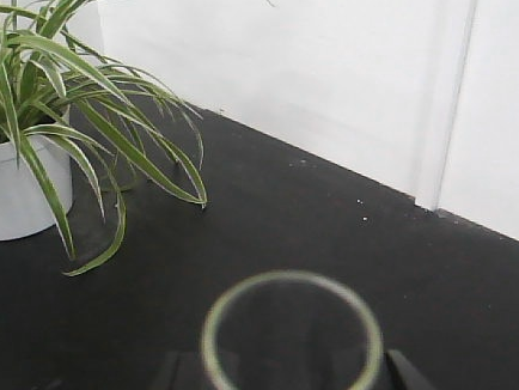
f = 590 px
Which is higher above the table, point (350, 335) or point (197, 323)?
Point (350, 335).
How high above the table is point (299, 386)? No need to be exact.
34 centimetres.
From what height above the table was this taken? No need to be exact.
42 centimetres.
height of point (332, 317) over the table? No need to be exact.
35 centimetres.
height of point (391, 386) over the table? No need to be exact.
34 centimetres.
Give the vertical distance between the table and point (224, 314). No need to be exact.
35 centimetres.
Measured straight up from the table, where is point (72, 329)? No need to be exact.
0 centimetres.
